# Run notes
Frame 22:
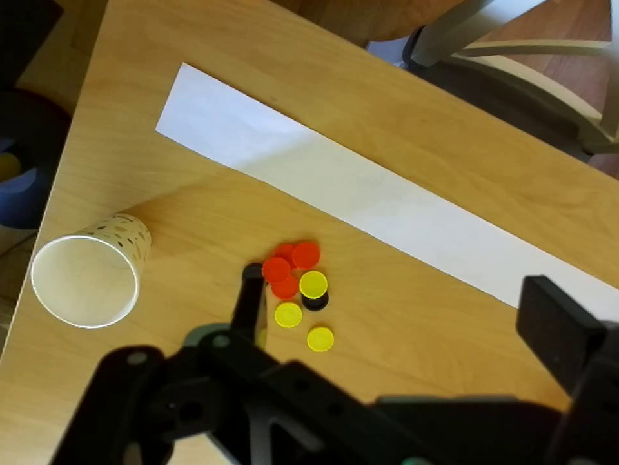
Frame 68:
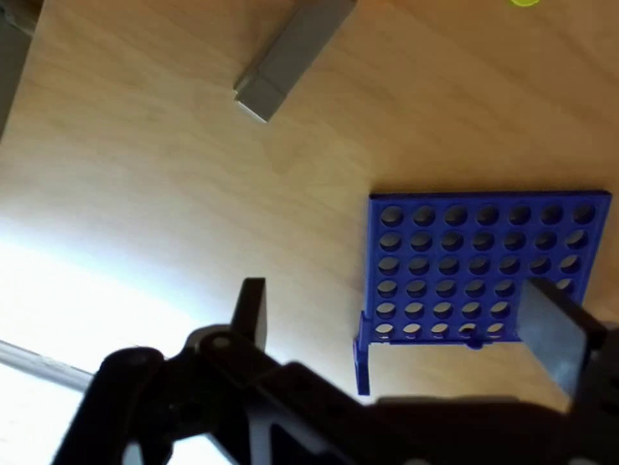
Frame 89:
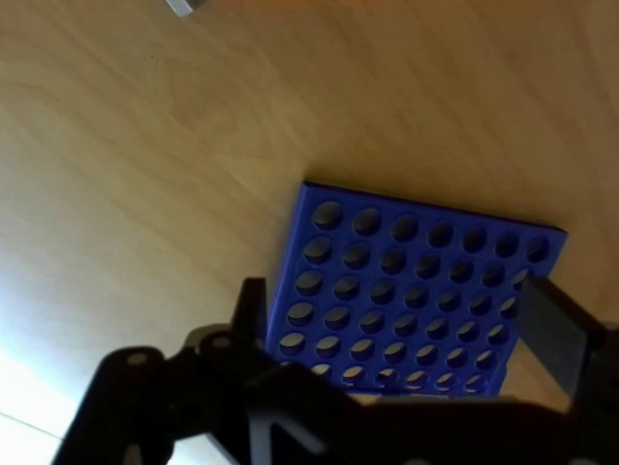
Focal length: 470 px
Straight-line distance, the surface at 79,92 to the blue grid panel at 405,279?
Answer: 28.9 cm.
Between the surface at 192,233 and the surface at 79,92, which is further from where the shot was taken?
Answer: The surface at 192,233.
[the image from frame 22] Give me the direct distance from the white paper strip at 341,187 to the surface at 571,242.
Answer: 28.2 cm.
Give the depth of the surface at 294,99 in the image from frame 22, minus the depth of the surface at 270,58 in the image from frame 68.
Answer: 9.4 cm.
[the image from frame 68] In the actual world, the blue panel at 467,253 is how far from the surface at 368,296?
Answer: 12.3 cm.
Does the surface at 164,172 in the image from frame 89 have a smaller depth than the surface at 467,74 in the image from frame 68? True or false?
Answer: True.
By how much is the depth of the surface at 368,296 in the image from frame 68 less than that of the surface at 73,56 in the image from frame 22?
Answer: 59.4 cm.
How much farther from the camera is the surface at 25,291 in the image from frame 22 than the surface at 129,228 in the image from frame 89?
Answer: 14.5 cm.
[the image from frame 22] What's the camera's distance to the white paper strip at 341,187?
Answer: 51.1 cm.
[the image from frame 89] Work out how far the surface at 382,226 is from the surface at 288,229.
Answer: 7.8 cm.
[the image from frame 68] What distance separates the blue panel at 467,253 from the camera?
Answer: 53.3 cm.
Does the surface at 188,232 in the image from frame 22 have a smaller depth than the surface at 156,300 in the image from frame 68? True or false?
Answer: True.
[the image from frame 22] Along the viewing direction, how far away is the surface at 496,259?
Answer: 55.5 cm.
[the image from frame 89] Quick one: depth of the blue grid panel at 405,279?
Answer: 41.5 cm.
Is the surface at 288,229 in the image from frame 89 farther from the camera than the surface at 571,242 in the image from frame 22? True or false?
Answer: False.
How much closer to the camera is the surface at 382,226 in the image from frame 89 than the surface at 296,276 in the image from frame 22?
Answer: 14.7 cm.
